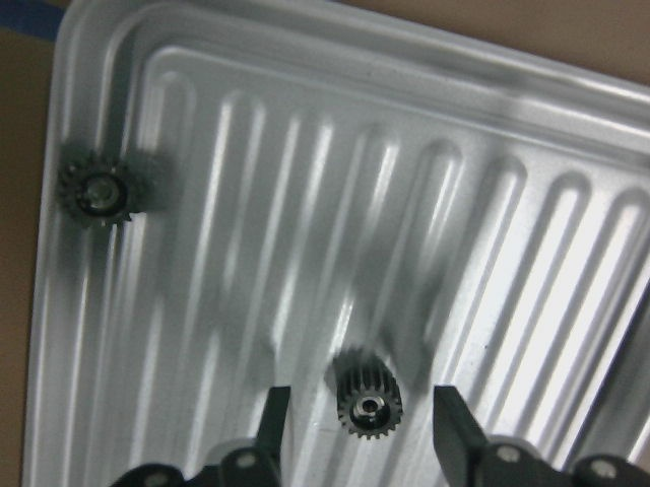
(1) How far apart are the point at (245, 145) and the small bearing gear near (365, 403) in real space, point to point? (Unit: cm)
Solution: About 9.2 cm.
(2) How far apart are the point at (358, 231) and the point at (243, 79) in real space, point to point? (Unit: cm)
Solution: About 5.7 cm.
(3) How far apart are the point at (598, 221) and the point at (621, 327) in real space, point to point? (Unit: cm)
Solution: About 3.9 cm.
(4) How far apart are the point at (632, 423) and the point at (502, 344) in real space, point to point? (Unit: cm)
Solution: About 5.4 cm.
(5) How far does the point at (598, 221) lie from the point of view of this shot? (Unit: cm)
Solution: Approximately 14.7 cm.
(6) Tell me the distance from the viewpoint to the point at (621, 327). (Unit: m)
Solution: 0.157 m from the camera.
